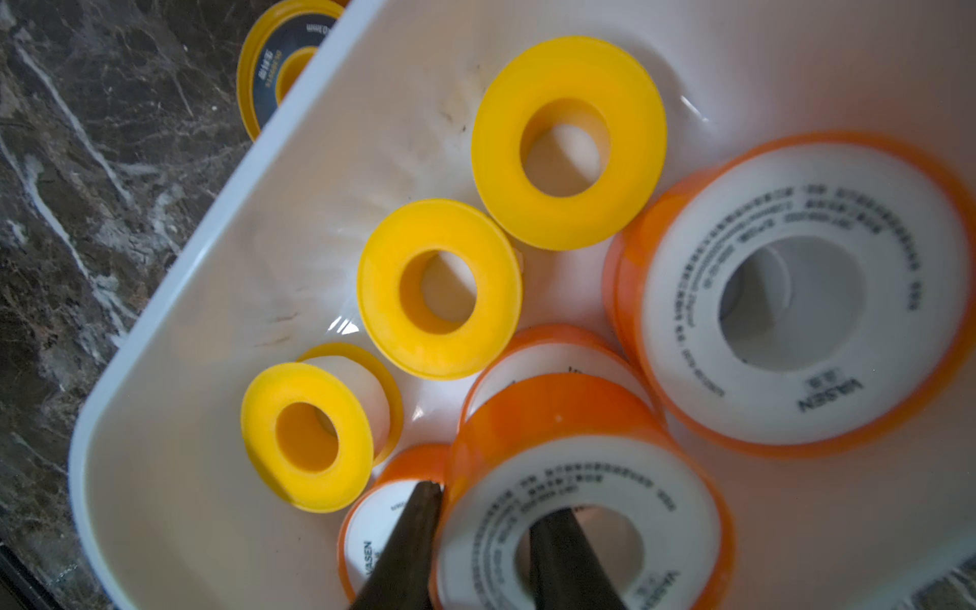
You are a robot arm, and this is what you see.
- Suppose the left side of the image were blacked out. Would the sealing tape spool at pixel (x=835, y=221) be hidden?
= no
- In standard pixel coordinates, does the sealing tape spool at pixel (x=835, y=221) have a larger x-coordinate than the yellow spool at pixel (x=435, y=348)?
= yes
